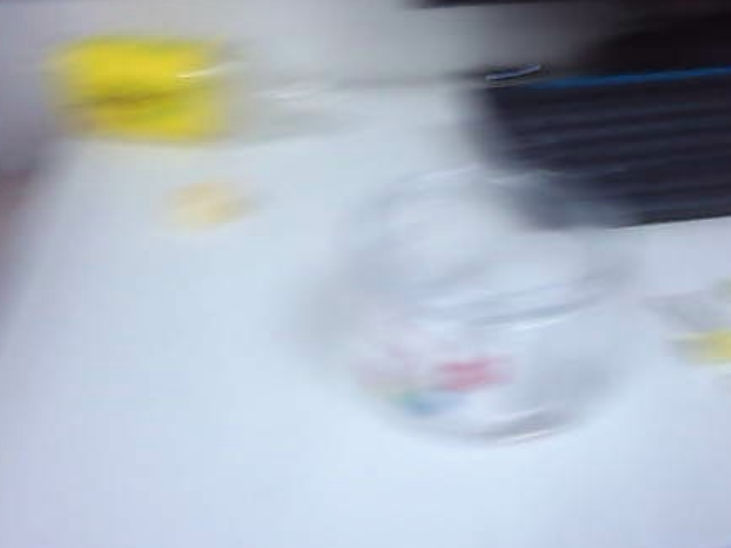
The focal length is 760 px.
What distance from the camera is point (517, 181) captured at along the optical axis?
1.440 ft

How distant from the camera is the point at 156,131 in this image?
51.2 centimetres

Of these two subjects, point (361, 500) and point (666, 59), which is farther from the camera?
point (666, 59)

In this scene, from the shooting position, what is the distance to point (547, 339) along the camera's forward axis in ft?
0.827

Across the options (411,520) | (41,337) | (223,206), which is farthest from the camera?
(223,206)

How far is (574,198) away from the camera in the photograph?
15.33 inches

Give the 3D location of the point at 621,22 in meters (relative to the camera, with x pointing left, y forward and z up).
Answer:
(-0.199, 0.585, 0.196)

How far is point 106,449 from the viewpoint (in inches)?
11.05

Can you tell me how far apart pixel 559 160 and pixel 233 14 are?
281 mm

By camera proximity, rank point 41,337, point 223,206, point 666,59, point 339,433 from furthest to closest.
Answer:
point 666,59
point 223,206
point 41,337
point 339,433

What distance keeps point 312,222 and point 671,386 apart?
20.5 cm

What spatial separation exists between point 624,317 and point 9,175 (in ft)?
1.561

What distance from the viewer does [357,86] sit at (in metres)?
0.581

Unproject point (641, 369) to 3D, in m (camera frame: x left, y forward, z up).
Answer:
(-0.113, 0.301, -0.039)

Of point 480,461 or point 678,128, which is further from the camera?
point 678,128

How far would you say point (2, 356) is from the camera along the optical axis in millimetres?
328

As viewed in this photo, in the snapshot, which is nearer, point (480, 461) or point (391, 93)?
point (480, 461)

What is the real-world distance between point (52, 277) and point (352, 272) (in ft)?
0.459

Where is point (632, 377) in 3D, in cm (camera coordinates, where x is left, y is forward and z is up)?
(-10.8, 29.7, -4.2)

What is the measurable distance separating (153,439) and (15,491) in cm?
4.5

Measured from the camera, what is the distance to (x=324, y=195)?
438 mm

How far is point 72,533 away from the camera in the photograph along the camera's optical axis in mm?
250

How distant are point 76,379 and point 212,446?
7.1 cm
